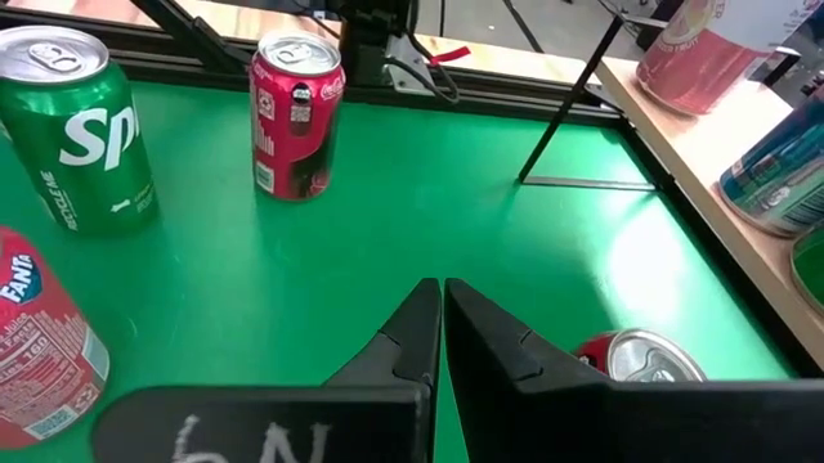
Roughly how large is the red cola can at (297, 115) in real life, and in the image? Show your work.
Physical size ≈ 12.5 cm
Opposite edges: (297, 32), (297, 199)
Size in the image = 199 − 32 = 167 px
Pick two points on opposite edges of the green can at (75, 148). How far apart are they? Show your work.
Physical size ≈ 12.5 cm
Opposite edges: (47, 26), (96, 234)
Size in the image = √((96 − 47)² + (234 − 26)²) = 214 px
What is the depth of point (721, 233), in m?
0.245
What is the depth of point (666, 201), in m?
0.499
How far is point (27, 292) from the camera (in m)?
0.157
